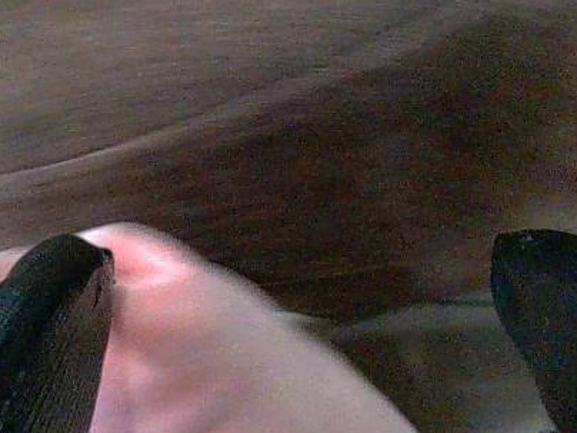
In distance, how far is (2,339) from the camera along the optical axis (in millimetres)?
65

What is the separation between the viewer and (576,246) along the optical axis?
8.4cm

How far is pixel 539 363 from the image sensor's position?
9.0cm

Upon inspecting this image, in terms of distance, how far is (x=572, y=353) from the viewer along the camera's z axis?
3.20 inches

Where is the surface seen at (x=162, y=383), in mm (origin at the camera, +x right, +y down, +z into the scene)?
(-25, 33, 113)

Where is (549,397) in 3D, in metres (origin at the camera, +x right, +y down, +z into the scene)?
(0.039, 0.027, 0.088)

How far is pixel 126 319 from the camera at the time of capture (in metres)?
0.110

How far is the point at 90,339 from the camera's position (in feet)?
0.307

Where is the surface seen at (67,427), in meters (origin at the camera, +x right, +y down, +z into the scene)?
(-0.030, 0.028, 0.076)

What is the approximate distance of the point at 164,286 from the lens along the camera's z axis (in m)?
0.117

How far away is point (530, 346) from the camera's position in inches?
3.66

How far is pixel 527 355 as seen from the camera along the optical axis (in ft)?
0.307
